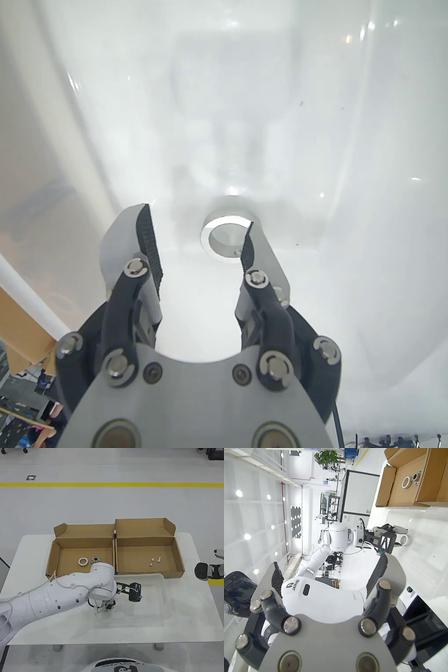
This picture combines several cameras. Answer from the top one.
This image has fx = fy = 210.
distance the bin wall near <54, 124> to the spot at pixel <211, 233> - 14.3 centimeters
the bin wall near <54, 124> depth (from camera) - 13.4 centimeters
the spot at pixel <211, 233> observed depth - 17.6 centimeters
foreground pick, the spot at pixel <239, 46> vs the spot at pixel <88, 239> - the spot at pixel <239, 46>
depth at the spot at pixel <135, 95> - 12.5 centimeters
